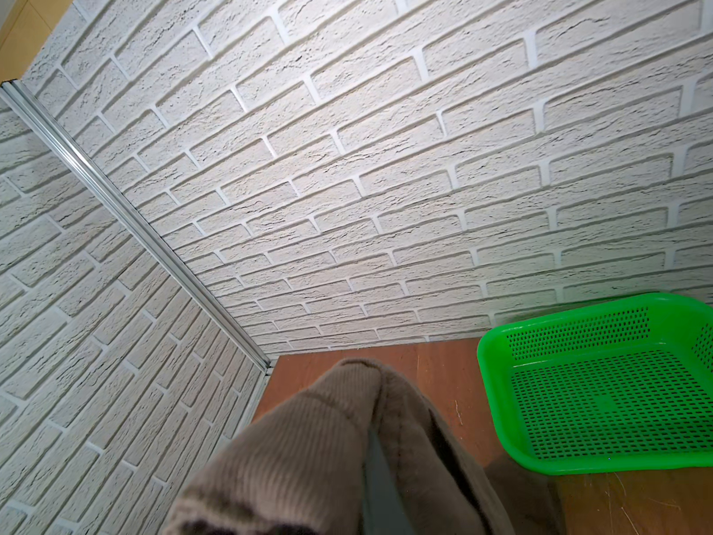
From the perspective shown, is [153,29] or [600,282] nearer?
[153,29]

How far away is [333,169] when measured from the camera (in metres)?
0.581

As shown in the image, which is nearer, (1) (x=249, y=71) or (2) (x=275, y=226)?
(1) (x=249, y=71)

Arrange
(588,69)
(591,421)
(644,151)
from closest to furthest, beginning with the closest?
1. (588,69)
2. (644,151)
3. (591,421)

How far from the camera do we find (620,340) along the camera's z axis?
2.032 ft

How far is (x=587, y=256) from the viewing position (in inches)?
23.70

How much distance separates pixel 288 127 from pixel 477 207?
14.98 inches

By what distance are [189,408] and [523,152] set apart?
0.994 m

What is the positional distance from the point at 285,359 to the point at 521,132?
91.5cm

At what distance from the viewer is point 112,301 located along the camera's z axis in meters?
0.708

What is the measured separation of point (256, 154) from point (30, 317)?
544mm

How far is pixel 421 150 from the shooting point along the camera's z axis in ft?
1.738

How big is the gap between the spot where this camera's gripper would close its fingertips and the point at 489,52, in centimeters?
50.4

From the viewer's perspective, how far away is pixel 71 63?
54.3cm

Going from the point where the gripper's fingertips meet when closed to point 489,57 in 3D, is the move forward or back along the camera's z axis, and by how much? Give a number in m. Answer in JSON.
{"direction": "forward", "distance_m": 0.333}

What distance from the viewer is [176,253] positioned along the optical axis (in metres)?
0.839

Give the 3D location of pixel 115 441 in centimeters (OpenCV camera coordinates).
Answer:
(-55.0, 37.0, 66.8)

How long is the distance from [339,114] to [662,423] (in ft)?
2.366

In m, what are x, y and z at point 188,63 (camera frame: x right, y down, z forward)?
(-0.291, -0.329, 0.501)

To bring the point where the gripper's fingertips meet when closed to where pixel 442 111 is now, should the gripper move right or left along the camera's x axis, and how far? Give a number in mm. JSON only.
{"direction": "right", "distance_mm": 141}

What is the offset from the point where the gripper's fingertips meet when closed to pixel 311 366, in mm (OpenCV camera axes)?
(-143, 250, 874)

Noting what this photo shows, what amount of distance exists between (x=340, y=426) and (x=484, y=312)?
2.442 ft

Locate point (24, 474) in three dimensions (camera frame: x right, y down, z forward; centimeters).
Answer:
(-61.1, 35.7, 53.4)

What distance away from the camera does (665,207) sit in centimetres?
51.6

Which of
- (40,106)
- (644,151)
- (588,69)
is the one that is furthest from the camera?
(40,106)

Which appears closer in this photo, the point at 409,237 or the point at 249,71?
the point at 249,71

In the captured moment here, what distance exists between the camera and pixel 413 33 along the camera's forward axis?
425 mm
